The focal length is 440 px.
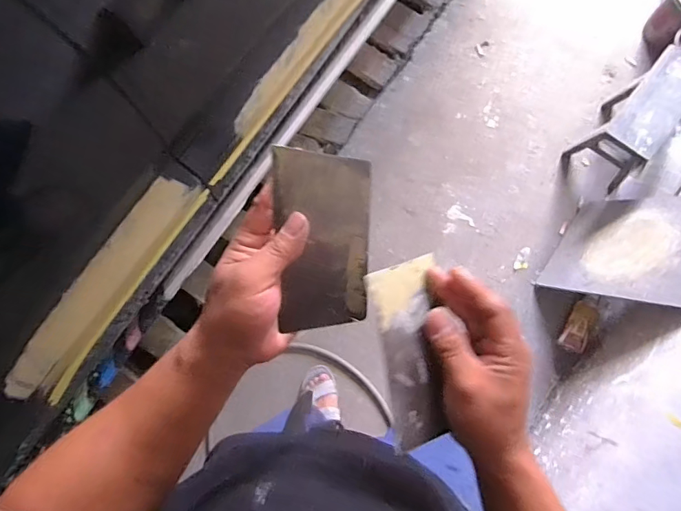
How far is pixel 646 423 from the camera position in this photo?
2.843 feet

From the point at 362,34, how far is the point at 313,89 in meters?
0.23

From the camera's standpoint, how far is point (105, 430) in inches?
12.31

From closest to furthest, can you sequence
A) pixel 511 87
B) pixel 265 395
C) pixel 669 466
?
pixel 669 466 → pixel 265 395 → pixel 511 87

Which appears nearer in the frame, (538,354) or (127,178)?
(127,178)

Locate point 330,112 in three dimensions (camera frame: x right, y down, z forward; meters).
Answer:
(-0.033, -0.489, 1.518)

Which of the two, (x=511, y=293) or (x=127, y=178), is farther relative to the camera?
(x=511, y=293)

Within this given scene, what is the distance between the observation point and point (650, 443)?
0.82m

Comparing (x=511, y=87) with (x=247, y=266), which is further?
(x=511, y=87)

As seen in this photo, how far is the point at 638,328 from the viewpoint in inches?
42.50

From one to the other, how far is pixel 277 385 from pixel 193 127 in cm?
80.4

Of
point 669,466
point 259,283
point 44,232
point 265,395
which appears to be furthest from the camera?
point 265,395

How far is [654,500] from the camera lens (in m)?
0.75

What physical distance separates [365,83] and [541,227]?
756mm

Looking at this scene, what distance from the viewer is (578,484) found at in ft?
3.12

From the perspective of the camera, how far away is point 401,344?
319mm

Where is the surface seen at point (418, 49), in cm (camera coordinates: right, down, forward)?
(27.4, -72.3, 155.9)

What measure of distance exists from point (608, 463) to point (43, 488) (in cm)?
98.8

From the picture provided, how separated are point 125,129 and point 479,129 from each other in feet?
3.64

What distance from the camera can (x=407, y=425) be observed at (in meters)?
0.31

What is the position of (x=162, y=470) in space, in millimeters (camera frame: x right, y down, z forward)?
(-125, 151, 312)

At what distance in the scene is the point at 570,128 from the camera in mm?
1412

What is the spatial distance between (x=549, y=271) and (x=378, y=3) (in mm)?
919
